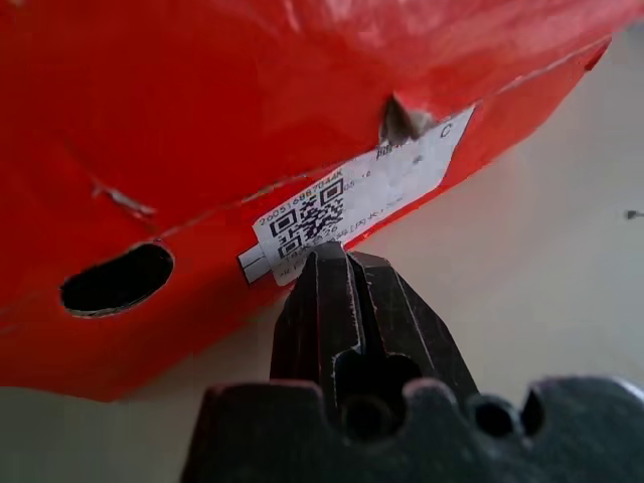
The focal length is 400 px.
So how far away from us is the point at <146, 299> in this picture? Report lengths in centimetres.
Somewhere near 7.6 cm.
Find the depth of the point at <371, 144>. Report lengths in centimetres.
It's 7.7 cm away.
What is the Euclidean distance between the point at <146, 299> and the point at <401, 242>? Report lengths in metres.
I'd say 0.083 m.
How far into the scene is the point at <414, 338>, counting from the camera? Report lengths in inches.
About 2.6 in from the camera.
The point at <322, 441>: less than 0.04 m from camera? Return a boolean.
False
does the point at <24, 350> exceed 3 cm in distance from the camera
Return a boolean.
True
